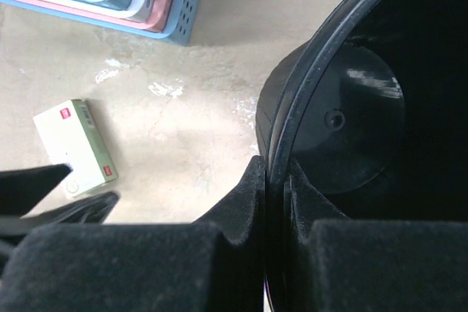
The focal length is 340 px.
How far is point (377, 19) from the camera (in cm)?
17.6
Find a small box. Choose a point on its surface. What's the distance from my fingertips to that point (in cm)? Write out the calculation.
Where the fingertips would meet: pixel (275, 162), depth ≈ 15.0 cm
Small box: pixel (72, 139), depth ≈ 40.8 cm
Ahead = object depth − fingertip depth = 40.8 − 15.0 = 25.8 cm
Right of the fingertips ≈ -25.2 cm
Down from the fingertips ≈ 0.0 cm
Straight-line distance = √(ahead² + right² + down²) = √(25.8² + (-25.2)² + 0.0²) = 36.1 cm
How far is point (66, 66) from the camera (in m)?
0.443
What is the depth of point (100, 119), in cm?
44.2
